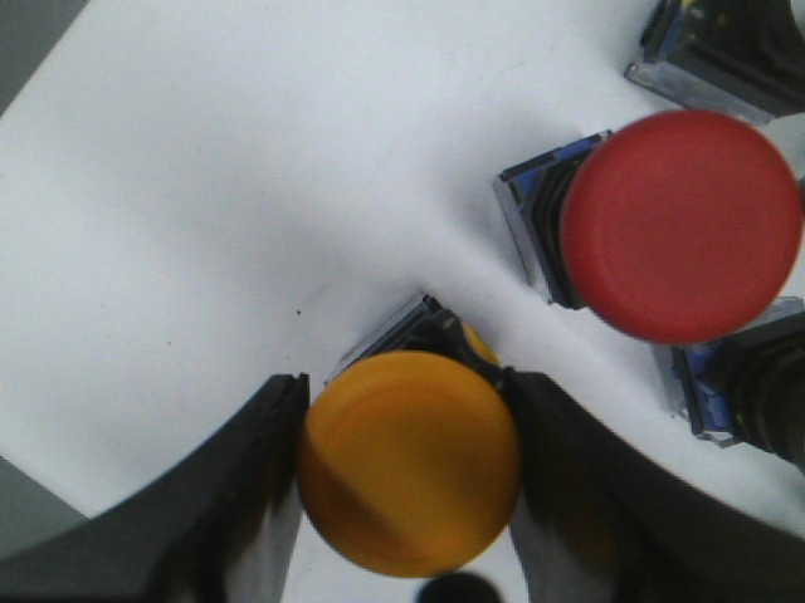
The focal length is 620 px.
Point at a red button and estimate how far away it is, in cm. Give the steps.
Location: (681, 235)
Opposite edges: (681, 111), (681, 342)
Size in pixels = 342 - 111 = 231 px
Physical size ≈ 3.7 cm
Distance from the camera = focal length × physical size / size in pixels = 620 × 3.7 / 231 = 9.9 cm
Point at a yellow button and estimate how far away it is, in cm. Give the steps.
Location: (409, 459)
Opposite edges: (408, 352), (408, 575)
Size in pixels = 575 - 352 = 223 px
Physical size ≈ 3.6 cm
Distance from the camera = focal length × physical size / size in pixels = 620 × 3.6 / 223 = 10.0 cm
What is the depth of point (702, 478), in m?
0.19
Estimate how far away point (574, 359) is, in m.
0.18
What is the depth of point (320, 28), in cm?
16.4
